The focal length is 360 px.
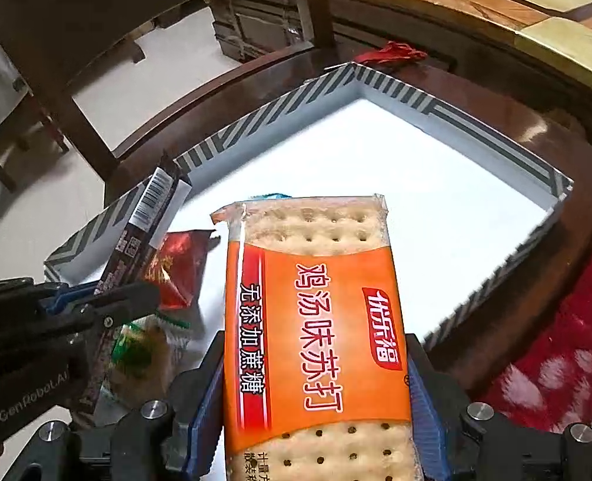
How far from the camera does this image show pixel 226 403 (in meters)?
0.093

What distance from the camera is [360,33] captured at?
647mm

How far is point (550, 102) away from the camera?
38.2cm

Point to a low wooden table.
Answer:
(526, 7)

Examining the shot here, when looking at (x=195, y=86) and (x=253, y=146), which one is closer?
(x=253, y=146)

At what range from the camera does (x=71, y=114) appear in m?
0.300

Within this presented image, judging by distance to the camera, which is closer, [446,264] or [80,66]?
[446,264]

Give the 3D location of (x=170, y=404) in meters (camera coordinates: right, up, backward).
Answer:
(-0.032, -0.041, -0.081)

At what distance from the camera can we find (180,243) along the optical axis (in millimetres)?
236

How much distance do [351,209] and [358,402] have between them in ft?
0.218

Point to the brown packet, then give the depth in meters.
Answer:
(137, 237), 0.174 meters

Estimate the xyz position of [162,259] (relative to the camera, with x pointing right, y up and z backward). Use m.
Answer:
(-0.087, -0.012, -0.225)

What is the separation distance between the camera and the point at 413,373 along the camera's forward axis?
9.4cm

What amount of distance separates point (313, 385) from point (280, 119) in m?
0.256

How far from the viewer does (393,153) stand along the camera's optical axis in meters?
0.273

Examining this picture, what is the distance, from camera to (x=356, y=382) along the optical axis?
0.310 ft

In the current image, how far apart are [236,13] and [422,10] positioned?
868 mm

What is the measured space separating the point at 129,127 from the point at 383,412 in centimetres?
147.1

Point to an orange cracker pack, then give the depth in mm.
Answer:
[320, 343], 101 mm

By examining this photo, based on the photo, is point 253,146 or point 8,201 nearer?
point 253,146
